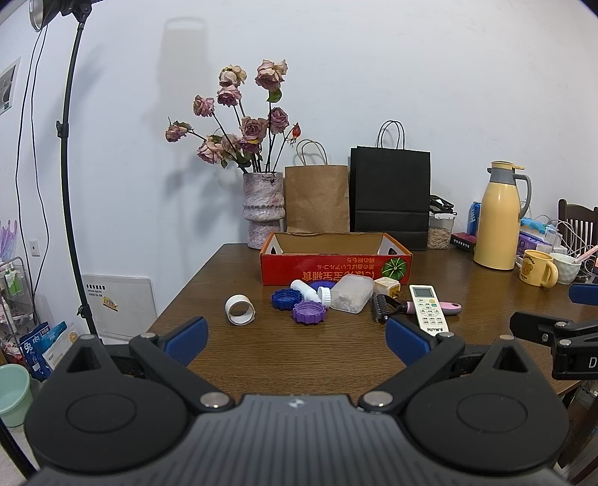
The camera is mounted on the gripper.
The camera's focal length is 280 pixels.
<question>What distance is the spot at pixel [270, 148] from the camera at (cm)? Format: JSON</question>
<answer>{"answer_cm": 76.3}</answer>
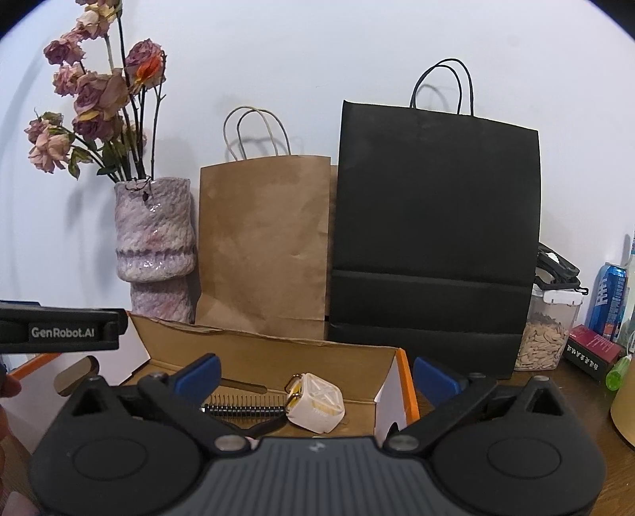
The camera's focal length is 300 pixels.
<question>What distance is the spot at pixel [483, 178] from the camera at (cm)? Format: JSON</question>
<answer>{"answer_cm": 28.2}</answer>
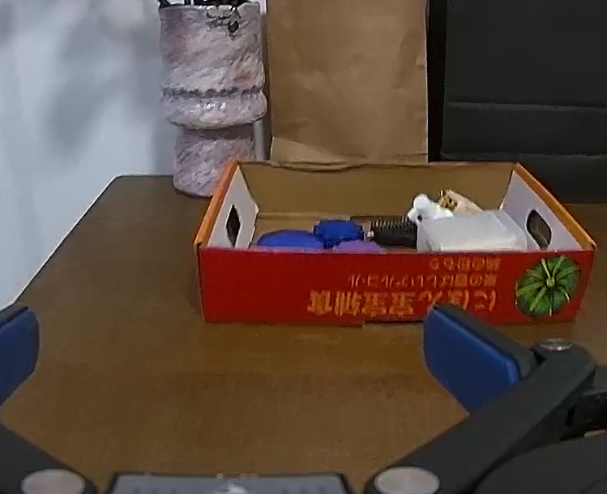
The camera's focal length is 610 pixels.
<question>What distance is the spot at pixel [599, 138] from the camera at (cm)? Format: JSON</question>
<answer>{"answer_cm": 71.8}</answer>
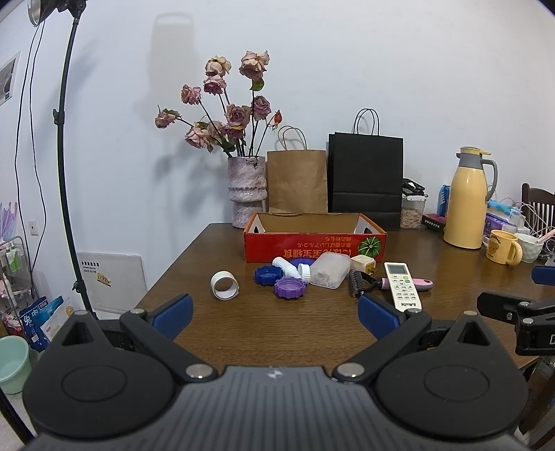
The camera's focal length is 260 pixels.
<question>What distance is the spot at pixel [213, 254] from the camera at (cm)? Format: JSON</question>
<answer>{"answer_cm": 64.4}</answer>
